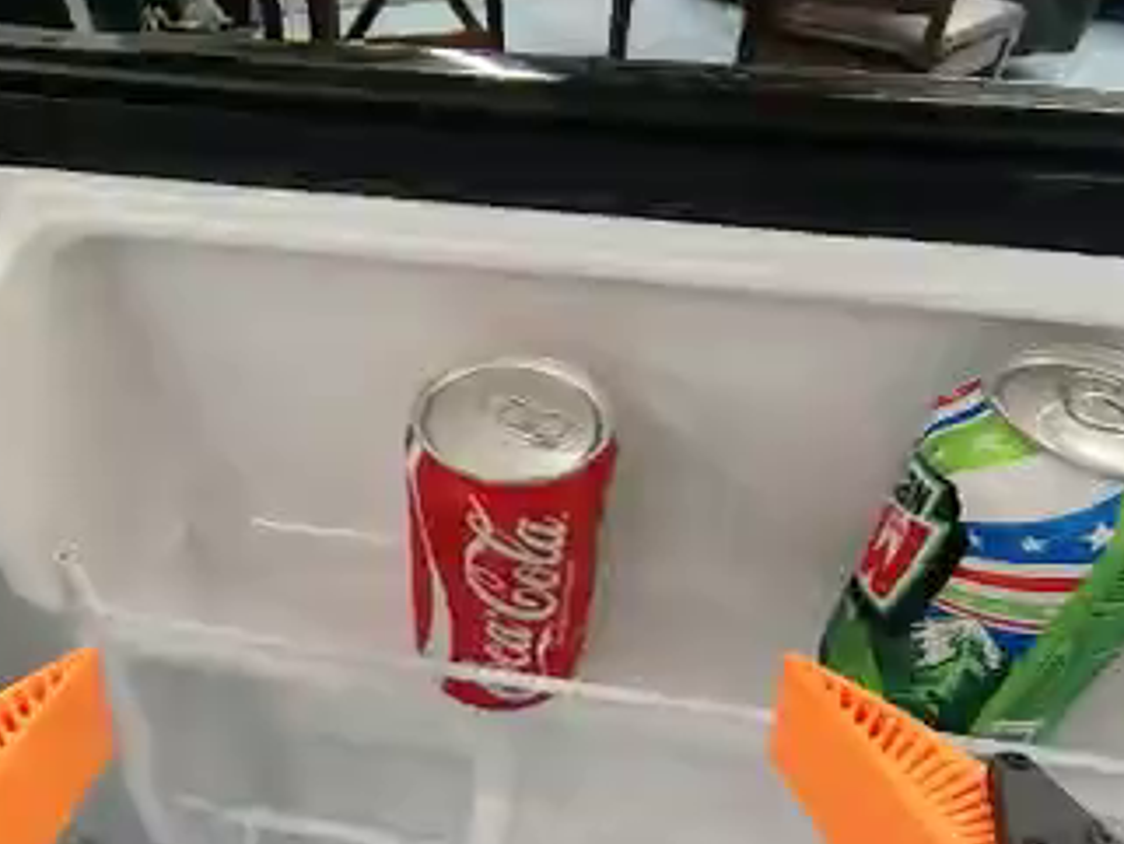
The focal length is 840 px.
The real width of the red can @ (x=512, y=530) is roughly 5.2 centimeters.
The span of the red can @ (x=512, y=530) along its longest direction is 9.1 centimeters.
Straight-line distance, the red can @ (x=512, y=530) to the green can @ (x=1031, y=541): 11.9 centimeters.
